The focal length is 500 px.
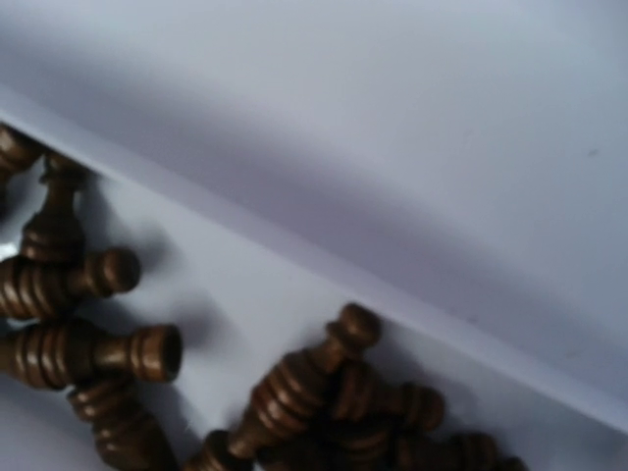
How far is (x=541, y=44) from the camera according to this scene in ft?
0.365

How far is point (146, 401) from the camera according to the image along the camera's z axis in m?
0.124

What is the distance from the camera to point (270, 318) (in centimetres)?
12.0

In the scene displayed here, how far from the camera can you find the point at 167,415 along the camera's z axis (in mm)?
124

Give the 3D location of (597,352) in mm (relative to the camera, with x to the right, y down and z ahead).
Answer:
(75, 30, 117)

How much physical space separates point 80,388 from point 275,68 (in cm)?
8.9

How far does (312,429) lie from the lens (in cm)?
11.0

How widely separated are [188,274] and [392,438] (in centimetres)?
6.2

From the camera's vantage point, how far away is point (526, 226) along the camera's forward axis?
0.115 m

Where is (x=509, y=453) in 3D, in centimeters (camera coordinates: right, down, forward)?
(5.2, 5.7, 11.9)

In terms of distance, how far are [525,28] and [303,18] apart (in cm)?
5.4

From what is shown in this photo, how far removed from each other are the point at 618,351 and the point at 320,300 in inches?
3.14

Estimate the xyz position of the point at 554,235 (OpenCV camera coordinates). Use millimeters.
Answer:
(60, 0, 115)

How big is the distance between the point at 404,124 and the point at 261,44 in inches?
1.53

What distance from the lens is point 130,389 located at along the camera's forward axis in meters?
0.115

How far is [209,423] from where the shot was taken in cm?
12.4

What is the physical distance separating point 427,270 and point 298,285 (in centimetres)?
3.1

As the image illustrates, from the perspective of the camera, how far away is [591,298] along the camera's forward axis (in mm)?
116
